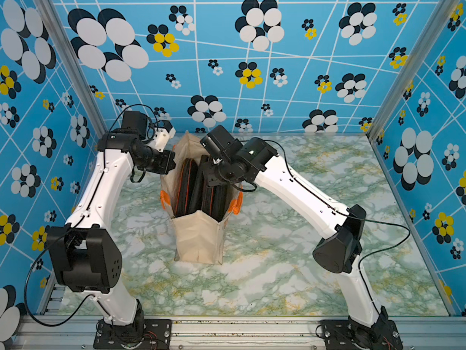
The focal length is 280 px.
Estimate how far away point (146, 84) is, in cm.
107.5
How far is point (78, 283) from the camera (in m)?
0.476
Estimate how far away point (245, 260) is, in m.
0.882
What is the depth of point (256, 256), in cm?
89.4
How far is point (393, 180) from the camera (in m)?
1.117
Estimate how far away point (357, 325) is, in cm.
65.7
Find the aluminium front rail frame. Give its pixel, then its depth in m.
(62, 345), 0.737 m
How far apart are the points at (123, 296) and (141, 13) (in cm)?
80.4
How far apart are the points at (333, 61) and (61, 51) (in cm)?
93.8
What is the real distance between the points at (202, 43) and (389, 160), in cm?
87.5
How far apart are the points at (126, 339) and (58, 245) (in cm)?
39.2
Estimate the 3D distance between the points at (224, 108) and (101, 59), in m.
0.493
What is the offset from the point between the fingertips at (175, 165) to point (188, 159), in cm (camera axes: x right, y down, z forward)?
3.2, -1.8, 8.2
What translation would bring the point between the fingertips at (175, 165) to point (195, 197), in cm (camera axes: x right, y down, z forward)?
6.2, 9.6, -1.4
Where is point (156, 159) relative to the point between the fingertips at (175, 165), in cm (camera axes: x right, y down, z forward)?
-3.0, -1.9, -11.7
